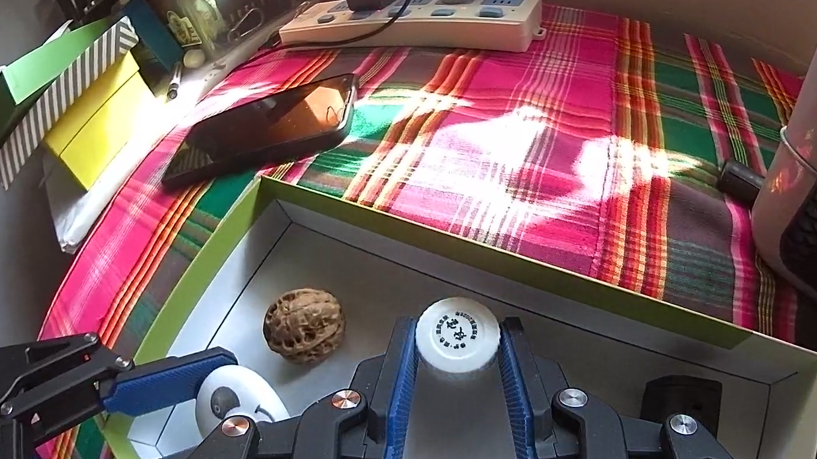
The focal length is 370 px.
Input: If paper is unrolled rightward across the image from beyond both, which of the walnut seen at (305, 324) or the small round white plastic cap seen at (458, 335) vanishes under it second?
Output: the small round white plastic cap
Input: A tight bounding box around the walnut seen at (305, 324) must grow to also include the small round white plastic cap seen at (458, 335). Which side edge has to be pushed outward, the right or left one?
Output: right
Input: Hit the cloth seen at (578, 153) from its right side, as seen in the image: would it move toward the picture's middle?
Output: yes
